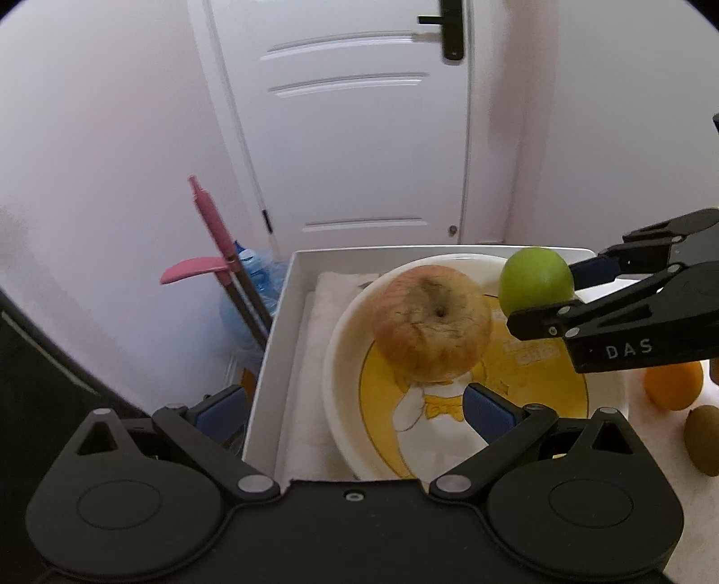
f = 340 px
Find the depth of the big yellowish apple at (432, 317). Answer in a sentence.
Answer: In camera coordinates, the big yellowish apple at (432, 317) has a depth of 0.176 m.
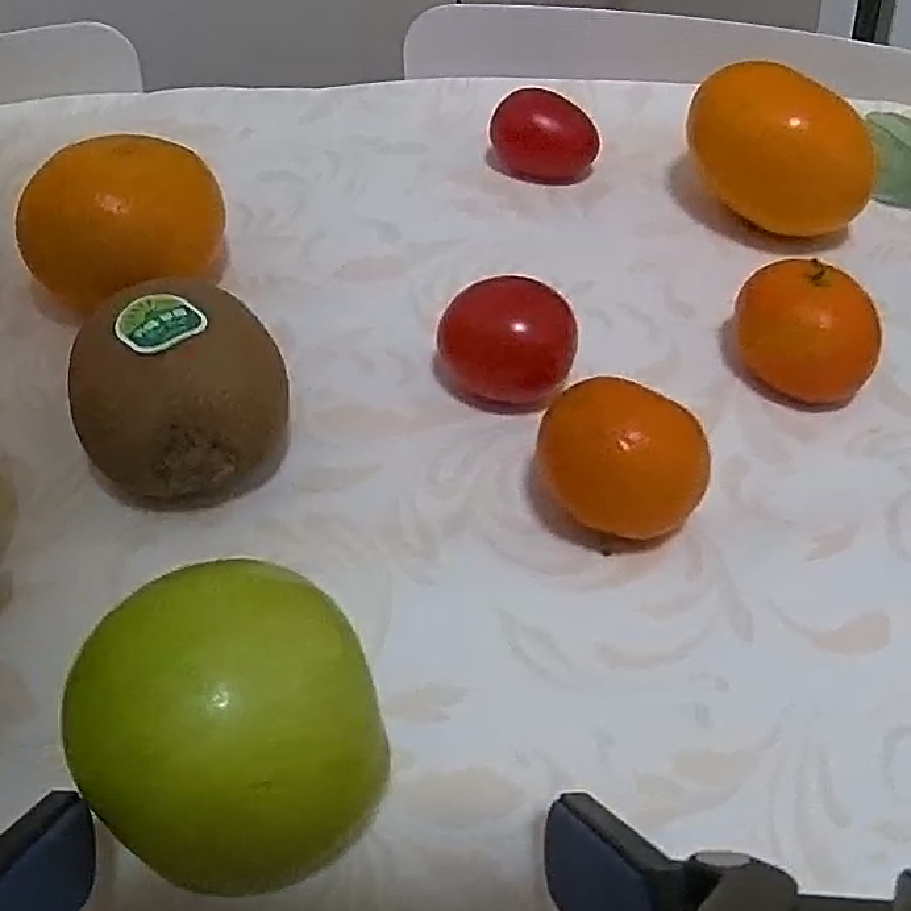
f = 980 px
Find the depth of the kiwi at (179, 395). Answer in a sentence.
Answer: In camera coordinates, the kiwi at (179, 395) has a depth of 0.198 m.
